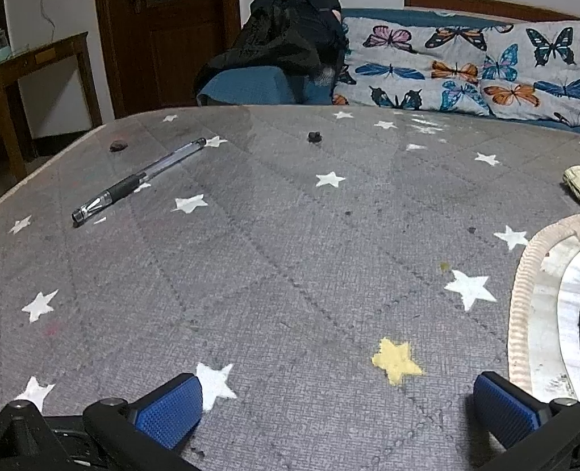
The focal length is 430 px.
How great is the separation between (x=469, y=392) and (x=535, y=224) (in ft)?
0.480

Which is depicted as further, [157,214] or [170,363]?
[157,214]

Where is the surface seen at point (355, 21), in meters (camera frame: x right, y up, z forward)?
(0.258, 0.928, 1.637)

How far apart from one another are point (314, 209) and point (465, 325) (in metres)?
0.126

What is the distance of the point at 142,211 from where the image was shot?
11.37 inches

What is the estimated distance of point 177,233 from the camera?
259 millimetres

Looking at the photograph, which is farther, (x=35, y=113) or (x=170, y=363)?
(x=35, y=113)

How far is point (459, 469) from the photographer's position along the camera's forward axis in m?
0.118

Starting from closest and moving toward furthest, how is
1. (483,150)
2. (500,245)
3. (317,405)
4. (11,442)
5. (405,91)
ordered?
1. (11,442)
2. (317,405)
3. (500,245)
4. (483,150)
5. (405,91)

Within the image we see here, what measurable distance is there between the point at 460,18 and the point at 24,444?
1917mm

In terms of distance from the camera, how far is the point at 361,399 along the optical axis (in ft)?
0.486

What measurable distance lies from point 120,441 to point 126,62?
2.531m

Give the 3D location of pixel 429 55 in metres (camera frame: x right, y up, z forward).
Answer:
(0.542, 0.743, 1.537)

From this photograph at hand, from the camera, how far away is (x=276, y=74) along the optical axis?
4.204ft

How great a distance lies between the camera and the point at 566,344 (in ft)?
0.522

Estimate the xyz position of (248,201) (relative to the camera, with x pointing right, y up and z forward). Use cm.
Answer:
(-2.8, 2.3, 28.5)

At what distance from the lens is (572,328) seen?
0.547ft

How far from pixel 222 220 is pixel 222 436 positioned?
0.500ft

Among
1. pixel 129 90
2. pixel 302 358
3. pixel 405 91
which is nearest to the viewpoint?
pixel 302 358

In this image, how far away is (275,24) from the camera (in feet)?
4.469

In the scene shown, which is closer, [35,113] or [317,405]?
[317,405]

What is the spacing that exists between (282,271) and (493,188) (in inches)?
6.76

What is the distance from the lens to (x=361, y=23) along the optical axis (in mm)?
1628
